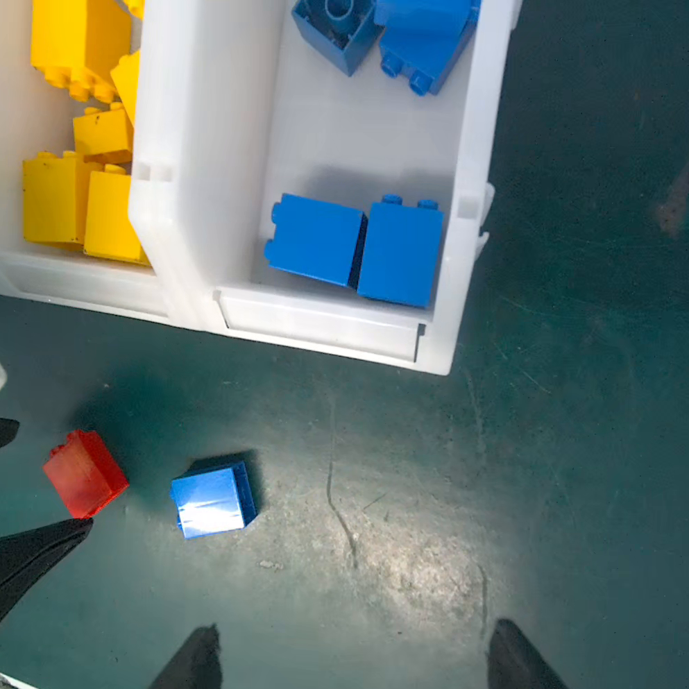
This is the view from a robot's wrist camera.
**Question:** Turn this photo 90° to the right: does the red plastic brick at (x=84, y=472) end up below or above the blue plastic brick at (x=403, y=244)? Answer in JSON.
**Answer:** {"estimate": "above"}

**Question:** Would shifting the blue plastic brick at (x=403, y=244) to the right, in the camera's view, reduce its clearance from the red plastic brick at (x=84, y=472)? Answer in JSON.
**Answer:** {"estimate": "no"}

